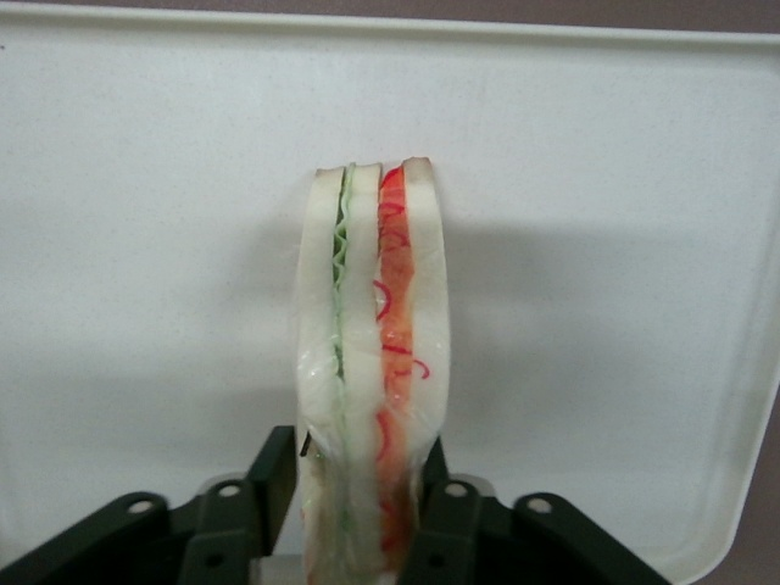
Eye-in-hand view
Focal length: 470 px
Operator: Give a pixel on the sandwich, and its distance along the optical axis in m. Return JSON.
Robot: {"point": [372, 366], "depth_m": 0.131}
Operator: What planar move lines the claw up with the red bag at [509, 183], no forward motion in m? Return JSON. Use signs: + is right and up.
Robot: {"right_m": null, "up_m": null}
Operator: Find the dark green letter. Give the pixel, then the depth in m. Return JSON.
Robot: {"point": null, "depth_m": null}
